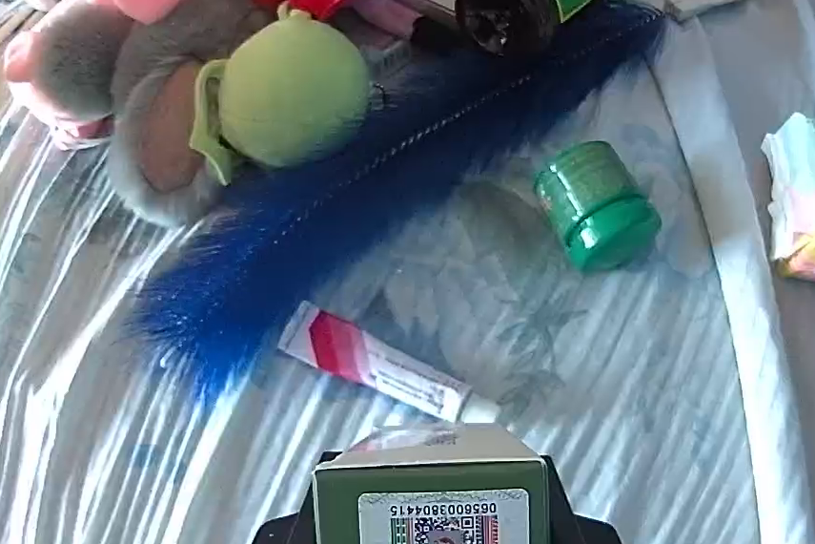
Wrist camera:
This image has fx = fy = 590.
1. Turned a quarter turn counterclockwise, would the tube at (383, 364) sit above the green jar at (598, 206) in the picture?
no
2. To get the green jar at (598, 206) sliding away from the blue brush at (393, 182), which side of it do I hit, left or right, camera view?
left
